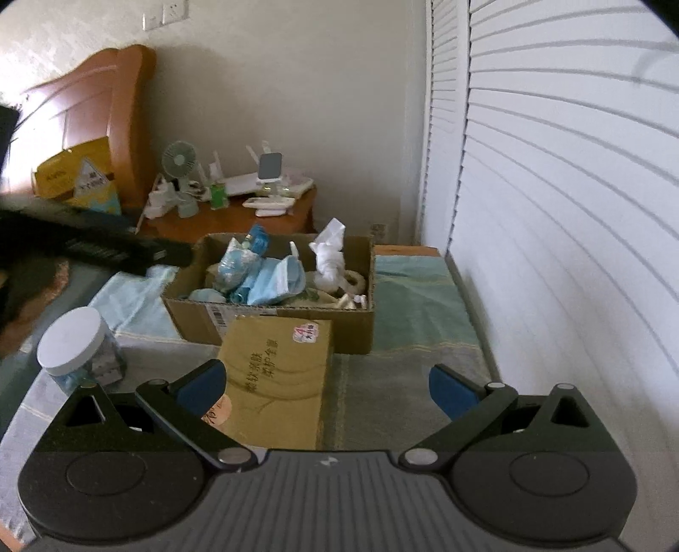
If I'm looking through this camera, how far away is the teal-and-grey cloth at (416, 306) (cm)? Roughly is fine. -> 38 centimetres
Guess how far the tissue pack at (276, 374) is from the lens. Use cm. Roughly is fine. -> 23 centimetres
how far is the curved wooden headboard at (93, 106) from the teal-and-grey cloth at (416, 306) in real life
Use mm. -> 1133 millimetres
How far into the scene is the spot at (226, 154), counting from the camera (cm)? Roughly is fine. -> 92 centimetres
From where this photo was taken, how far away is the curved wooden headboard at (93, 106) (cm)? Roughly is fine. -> 68 centimetres
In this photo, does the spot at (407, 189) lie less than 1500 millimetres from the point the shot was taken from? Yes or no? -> yes
